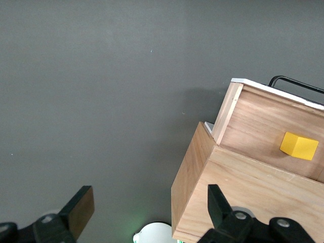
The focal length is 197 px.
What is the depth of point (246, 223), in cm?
9.9
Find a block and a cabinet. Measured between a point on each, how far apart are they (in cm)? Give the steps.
Block: pixel (299, 145), depth: about 44.7 cm
Cabinet: pixel (243, 198), depth: about 43.6 cm
Offset across the image: about 17.7 cm
Depth offset = 44.7 - 43.6 = 1.1 cm
Straight-line distance = sqrt(offset across the image^2 + depth offset^2) = sqrt(17.7^2 + 1.1^2) = 17.7 cm
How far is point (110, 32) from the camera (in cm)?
54.8
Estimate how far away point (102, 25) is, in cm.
54.4
